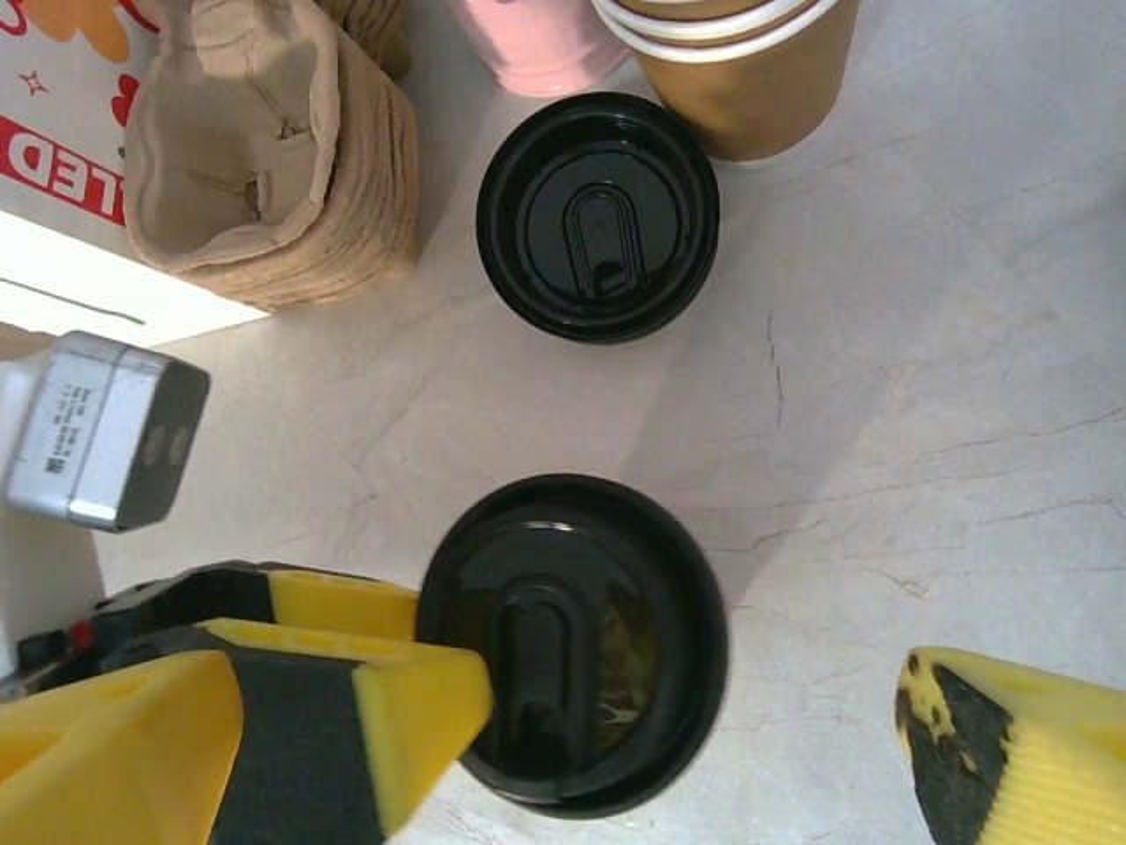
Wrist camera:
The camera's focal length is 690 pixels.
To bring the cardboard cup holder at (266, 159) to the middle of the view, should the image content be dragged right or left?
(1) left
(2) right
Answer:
2
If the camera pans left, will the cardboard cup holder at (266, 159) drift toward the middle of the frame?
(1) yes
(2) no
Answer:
1
